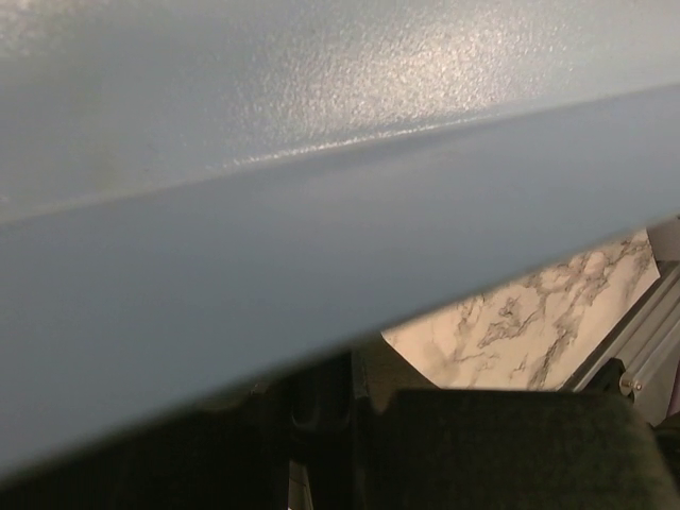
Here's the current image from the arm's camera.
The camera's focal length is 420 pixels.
0.03 m — is point (x=159, y=74) closer than that to the camera?
=> No
0.2 m — is point (x=266, y=24) closer than that to the camera?
=> Yes
0.2 m — is point (x=401, y=342) closer than that to the camera?
=> No
